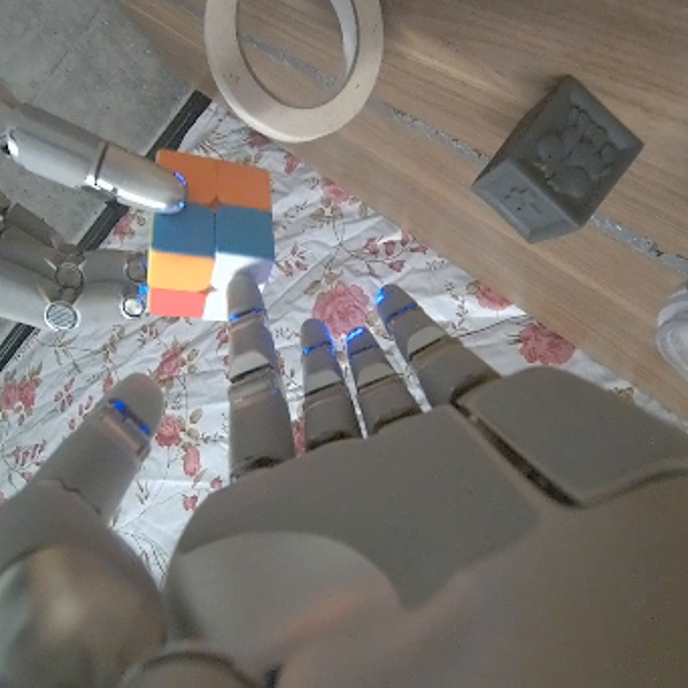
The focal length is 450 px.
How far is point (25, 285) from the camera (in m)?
0.20
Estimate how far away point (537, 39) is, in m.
0.24
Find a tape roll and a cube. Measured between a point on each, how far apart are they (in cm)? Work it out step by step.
Tape roll: at (293, 124), depth ~ 29.2 cm
Cube: at (245, 224), depth ~ 18.9 cm
Difference across the image ~ 8.5 cm
Depth difference = 29.2 - 18.9 = 10.3 cm
Distance = sqrt(difference across the image**2 + depth difference**2) = sqrt(8.5**2 + 10.3**2) = 13.4 cm
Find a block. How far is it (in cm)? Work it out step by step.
Position in the image: (561, 160)
Edges: (516, 128), (598, 203)
Size in pixels = sqrt((598 - 516)**2 + (203 - 128)**2) = 111 px
True size ~ 5.7 cm
Depth = focal length * true size / size in pixels = 450 * 5.7 / 111 = 23.1 cm
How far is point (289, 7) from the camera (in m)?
0.39
